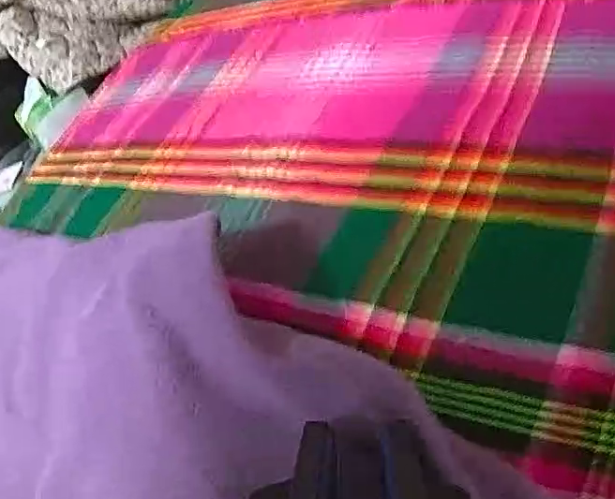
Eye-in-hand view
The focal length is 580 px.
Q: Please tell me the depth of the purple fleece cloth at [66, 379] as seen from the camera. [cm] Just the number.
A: 19.0
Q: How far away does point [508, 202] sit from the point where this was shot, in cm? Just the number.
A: 16.2
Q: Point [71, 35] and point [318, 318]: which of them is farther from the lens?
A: point [71, 35]
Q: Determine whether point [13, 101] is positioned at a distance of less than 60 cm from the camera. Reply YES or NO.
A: NO
